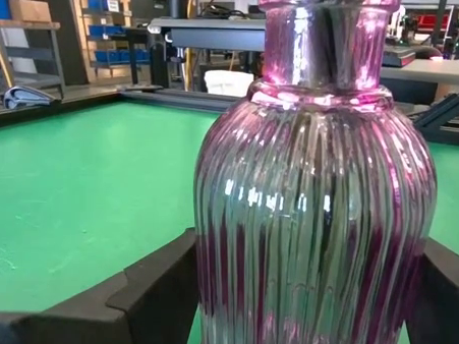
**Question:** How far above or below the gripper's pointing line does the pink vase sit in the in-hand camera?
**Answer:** Roughly 1.2 in up.

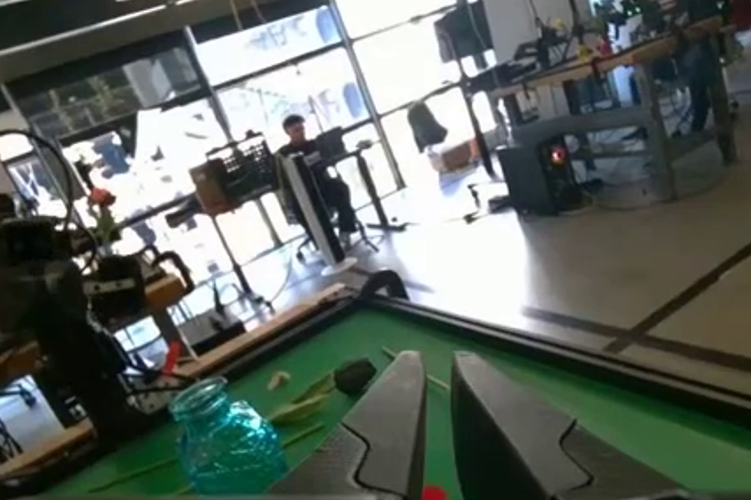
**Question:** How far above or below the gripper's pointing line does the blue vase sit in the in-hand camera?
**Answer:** Roughly 7.8 in down.

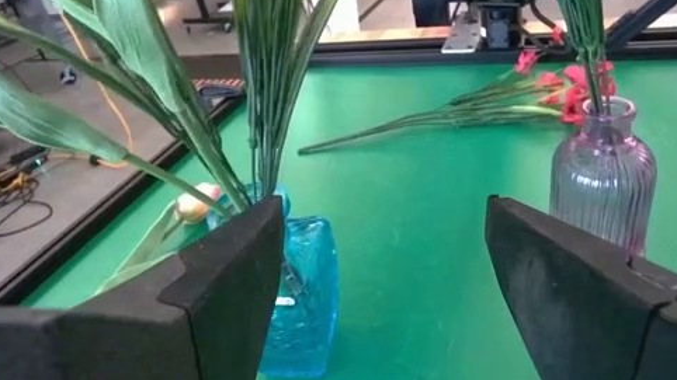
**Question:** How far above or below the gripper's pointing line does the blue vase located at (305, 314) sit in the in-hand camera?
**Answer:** Roughly 4.8 in down.

